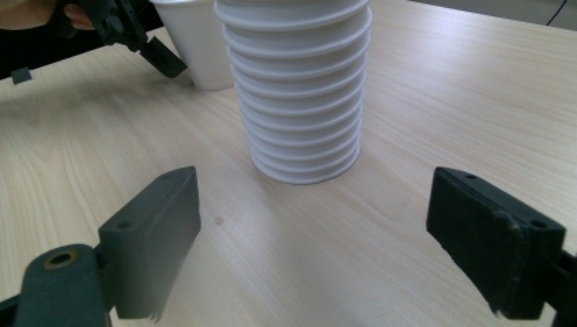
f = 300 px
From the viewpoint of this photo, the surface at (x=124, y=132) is 27.9 centimeters away.
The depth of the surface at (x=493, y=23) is 37.7 centimeters.
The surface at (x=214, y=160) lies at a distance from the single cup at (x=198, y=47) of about 12.2 centimeters.
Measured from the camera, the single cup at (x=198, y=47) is 28.4 centimeters away.
